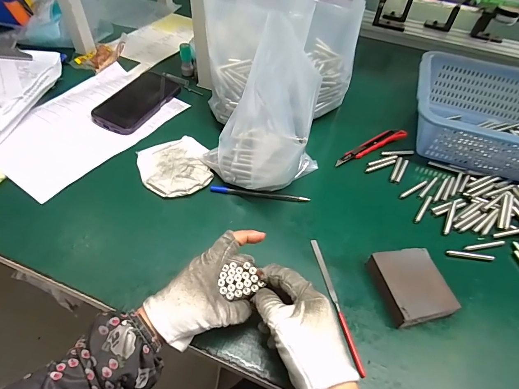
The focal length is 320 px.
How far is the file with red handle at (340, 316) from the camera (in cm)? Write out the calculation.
Edges: (312, 239), (364, 377)
Physical span across the view ≈ 16.9 cm
Span in the image = sqrt((364 - 312)^2 + (377 - 239)^2) = 147 px
Distance = focal length * physical span / span in the image = 320 * 16.9 / 147 = 36.8 cm
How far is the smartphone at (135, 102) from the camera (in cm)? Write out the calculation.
Edges: (102, 128), (171, 79)
Physical span across the view ≈ 15.2 cm
Span in the image = sqrt((171 - 102)^2 + (128 - 79)^2) = 85 px
Distance = focal length * physical span / span in the image = 320 * 15.2 / 85 = 57.2 cm
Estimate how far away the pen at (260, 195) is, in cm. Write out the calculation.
Edges: (210, 188), (310, 201)
Physical span across the view ≈ 14.4 cm
Span in the image = sqrt((310 - 210)^2 + (201 - 188)^2) = 101 px
Distance = focal length * physical span / span in the image = 320 * 14.4 / 101 = 45.6 cm
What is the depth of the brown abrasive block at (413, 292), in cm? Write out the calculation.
Edges: (396, 250), (431, 320)
Physical span across the view ≈ 8.9 cm
Span in the image = sqrt((431 - 396)^2 + (320 - 250)^2) = 78 px
Distance = focal length * physical span / span in the image = 320 * 8.9 / 78 = 36.5 cm
